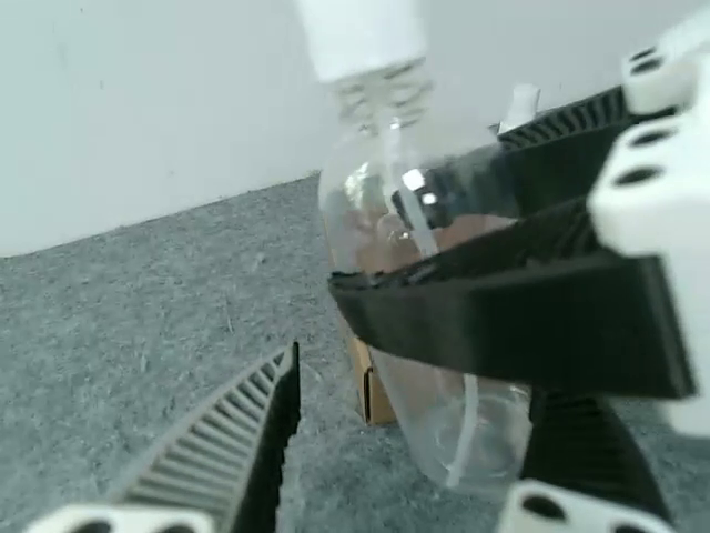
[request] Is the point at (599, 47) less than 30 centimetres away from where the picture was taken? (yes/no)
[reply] no
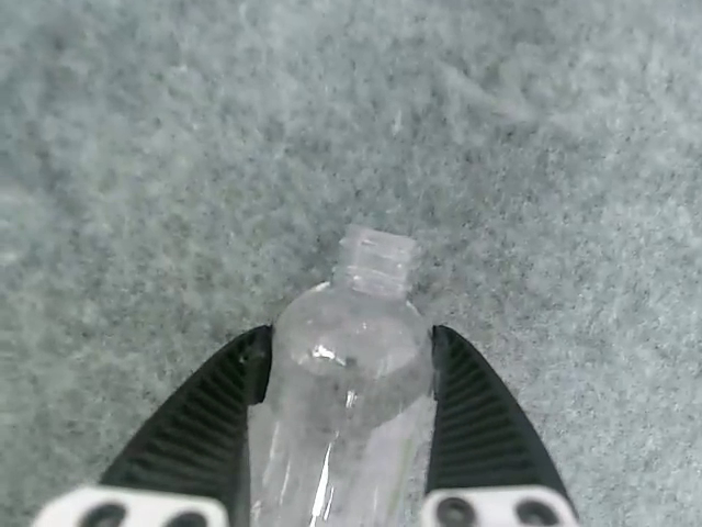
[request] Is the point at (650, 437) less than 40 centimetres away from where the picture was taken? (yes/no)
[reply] yes
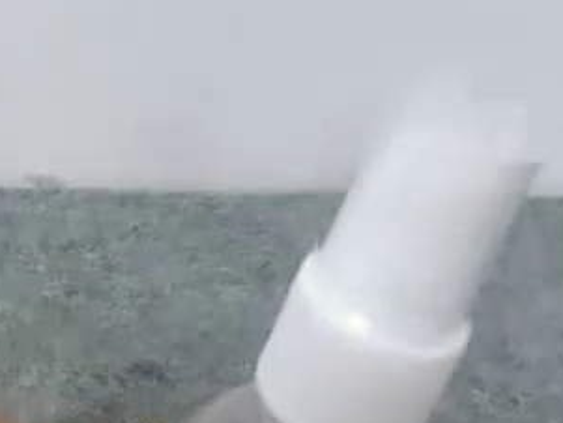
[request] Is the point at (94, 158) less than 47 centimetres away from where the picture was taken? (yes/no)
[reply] yes
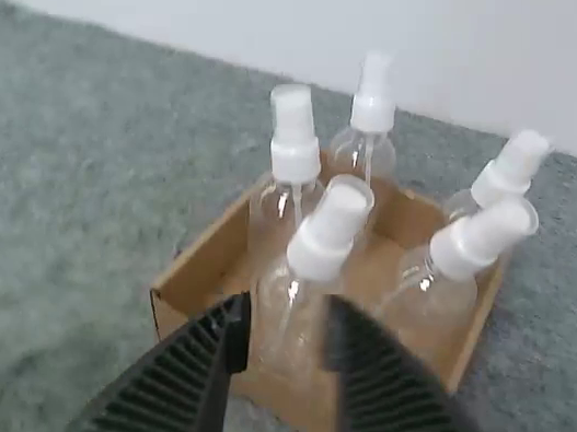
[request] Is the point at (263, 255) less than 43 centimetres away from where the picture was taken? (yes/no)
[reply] yes
